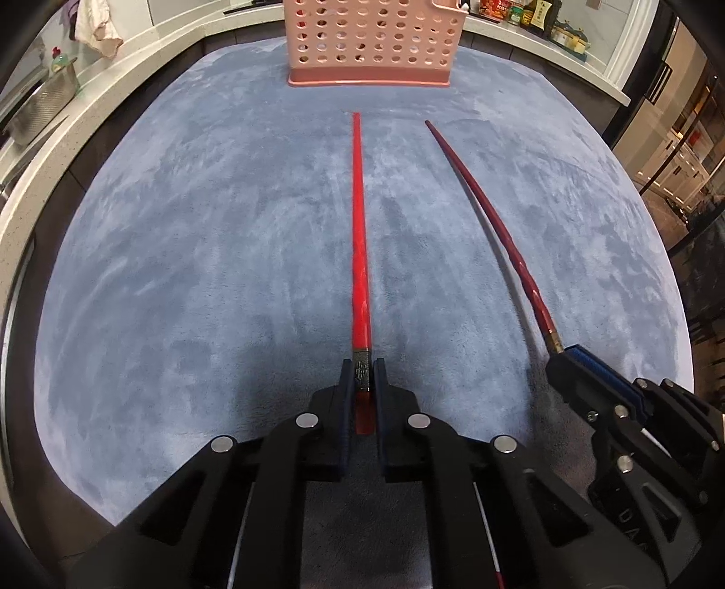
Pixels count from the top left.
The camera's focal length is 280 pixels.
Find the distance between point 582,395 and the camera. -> 3.4 inches
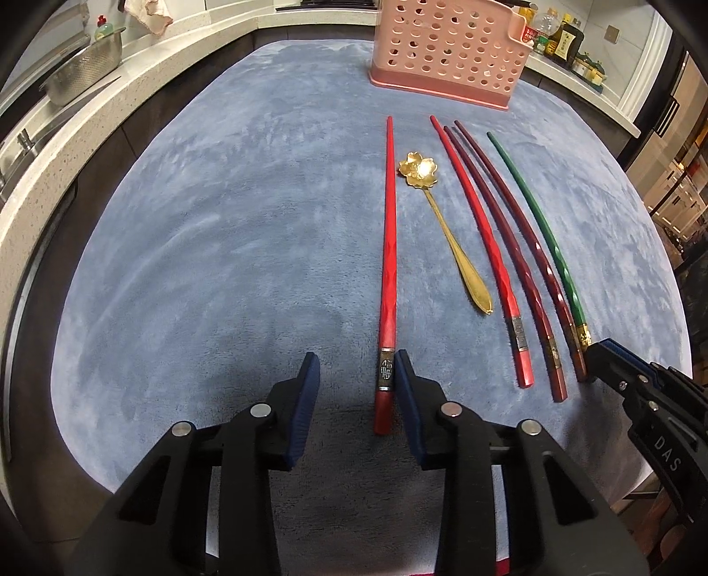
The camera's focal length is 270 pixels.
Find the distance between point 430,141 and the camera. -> 7.9 inches
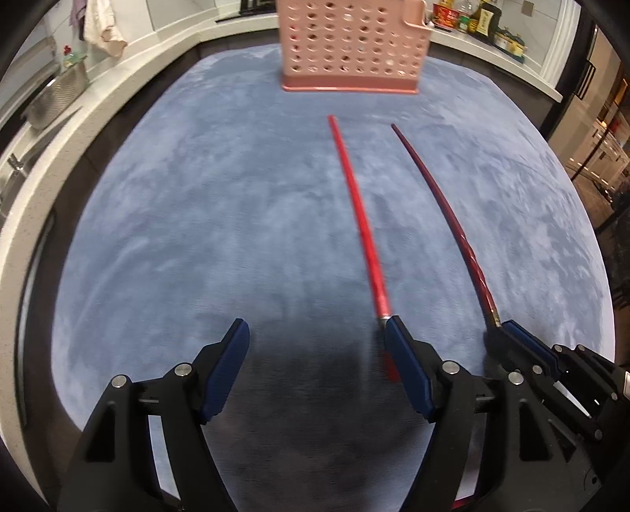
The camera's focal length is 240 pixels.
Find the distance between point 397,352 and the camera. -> 3.9 inches
